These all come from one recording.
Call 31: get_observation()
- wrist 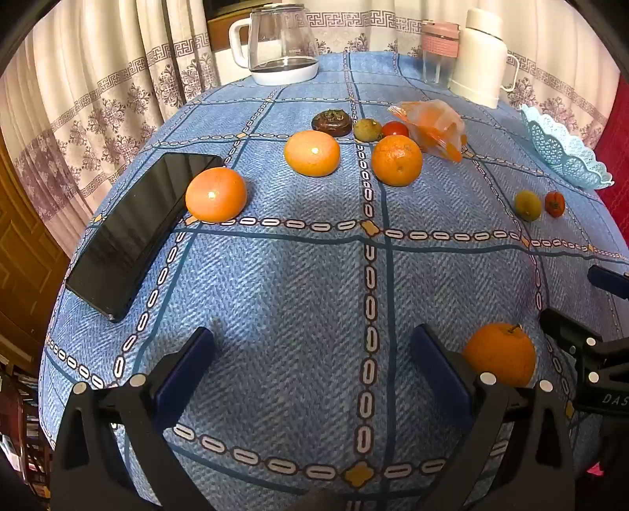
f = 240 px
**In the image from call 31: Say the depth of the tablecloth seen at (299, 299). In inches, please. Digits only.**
4.7

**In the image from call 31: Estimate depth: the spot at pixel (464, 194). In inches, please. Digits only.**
6.3

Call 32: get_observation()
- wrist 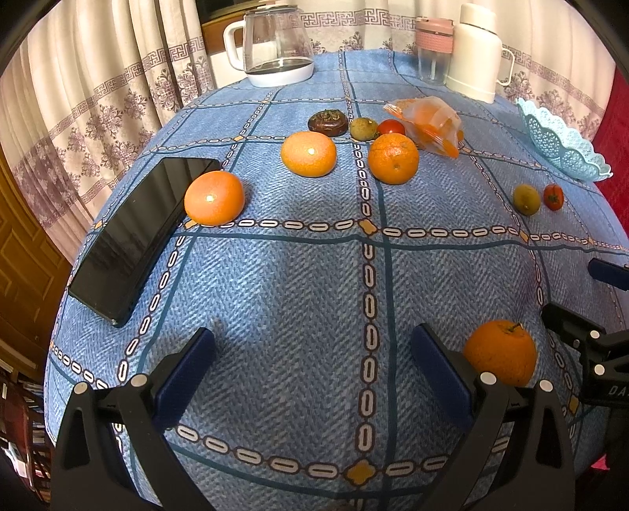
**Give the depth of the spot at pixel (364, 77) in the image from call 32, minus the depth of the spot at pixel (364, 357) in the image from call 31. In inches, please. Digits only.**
11.2

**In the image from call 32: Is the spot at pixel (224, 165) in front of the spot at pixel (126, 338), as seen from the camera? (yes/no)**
no

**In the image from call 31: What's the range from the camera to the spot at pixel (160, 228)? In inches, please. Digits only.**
5.6

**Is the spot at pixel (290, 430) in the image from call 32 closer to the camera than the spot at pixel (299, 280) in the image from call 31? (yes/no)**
yes

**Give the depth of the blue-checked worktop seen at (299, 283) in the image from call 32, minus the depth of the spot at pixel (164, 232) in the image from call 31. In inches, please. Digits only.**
-0.8

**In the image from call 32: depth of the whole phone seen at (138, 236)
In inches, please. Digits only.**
5.6

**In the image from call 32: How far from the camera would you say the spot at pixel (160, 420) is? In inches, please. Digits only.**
2.1

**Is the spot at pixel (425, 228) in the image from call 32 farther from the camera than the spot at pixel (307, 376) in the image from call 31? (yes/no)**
yes

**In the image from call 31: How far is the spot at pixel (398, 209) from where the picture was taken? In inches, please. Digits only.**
6.0

